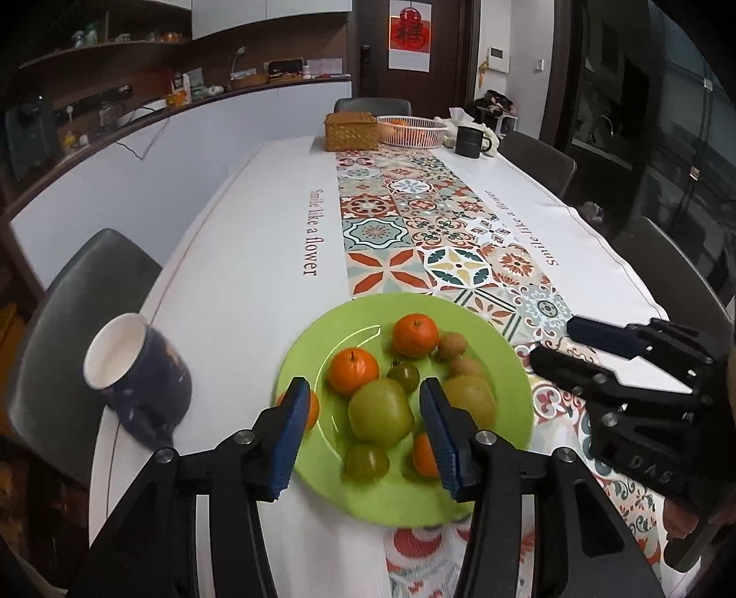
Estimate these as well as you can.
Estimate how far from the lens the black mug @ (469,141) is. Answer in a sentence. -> I'd estimate 717 mm.
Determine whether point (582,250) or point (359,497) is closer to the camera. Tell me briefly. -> Point (359,497), it seems.
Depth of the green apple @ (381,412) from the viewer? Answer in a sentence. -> The depth is 178 mm.
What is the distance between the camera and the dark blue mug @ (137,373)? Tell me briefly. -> Roughly 157 mm.
